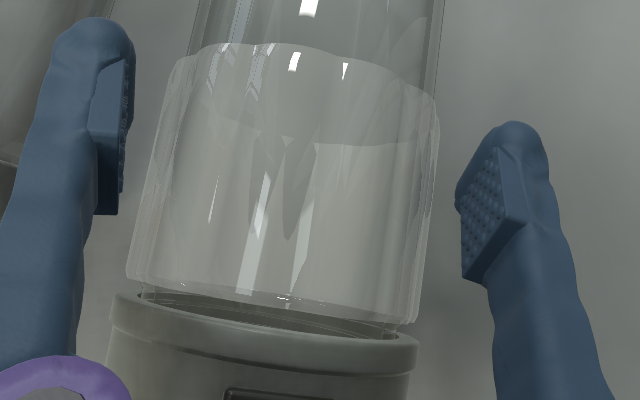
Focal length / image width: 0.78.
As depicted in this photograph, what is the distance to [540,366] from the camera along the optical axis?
8.3 cm

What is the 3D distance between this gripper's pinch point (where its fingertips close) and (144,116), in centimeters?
6.6

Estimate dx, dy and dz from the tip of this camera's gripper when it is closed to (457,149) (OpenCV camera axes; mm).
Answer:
(54, 2, 56)

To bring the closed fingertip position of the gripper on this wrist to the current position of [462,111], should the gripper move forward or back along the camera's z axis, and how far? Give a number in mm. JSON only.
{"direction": "forward", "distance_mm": 58}

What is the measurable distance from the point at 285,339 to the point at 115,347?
4.1 cm

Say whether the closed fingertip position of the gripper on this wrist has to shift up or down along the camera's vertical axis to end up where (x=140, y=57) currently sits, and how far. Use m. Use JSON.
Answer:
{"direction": "up", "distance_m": 0.027}

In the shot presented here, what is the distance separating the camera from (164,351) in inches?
3.88

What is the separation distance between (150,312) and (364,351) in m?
0.044

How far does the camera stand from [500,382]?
0.306ft

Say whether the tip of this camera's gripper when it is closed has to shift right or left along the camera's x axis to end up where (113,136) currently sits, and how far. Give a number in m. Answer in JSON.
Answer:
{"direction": "left", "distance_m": 0.036}

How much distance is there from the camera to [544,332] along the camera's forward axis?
87 millimetres

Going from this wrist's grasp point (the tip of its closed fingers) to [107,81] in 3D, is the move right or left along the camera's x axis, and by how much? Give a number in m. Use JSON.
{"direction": "left", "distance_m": 0.042}

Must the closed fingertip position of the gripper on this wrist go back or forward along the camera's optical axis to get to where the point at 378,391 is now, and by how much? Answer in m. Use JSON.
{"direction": "back", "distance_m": 0.029}

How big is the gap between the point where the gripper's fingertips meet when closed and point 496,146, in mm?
48

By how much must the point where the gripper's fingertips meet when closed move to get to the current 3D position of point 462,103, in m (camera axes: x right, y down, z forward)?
(0.056, -0.016, 0.058)

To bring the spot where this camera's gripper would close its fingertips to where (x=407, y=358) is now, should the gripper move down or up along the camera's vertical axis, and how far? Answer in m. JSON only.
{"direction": "down", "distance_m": 0.056}

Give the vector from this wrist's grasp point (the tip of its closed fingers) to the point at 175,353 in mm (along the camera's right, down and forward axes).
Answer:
(-26, 51, -37)

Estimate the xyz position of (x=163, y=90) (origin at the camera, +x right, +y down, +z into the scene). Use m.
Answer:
(-0.053, -0.037, 0.169)

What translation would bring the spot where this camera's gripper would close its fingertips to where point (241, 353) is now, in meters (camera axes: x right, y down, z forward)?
(-0.013, 0.050, -0.040)
